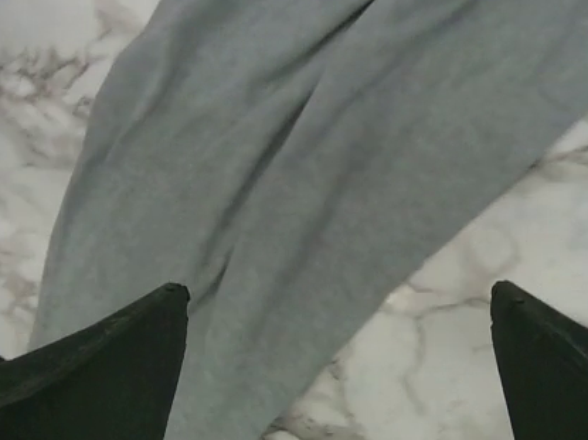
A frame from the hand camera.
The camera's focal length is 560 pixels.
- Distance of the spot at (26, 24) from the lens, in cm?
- Roughly 39.1 cm
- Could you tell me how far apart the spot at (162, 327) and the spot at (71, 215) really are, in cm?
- Roughly 28.3 cm
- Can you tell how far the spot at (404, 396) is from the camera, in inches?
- Roughly 11.9 in
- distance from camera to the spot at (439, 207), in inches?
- Roughly 11.2 in
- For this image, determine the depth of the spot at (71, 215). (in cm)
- Roughly 39.0 cm
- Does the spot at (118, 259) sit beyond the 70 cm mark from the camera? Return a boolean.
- False
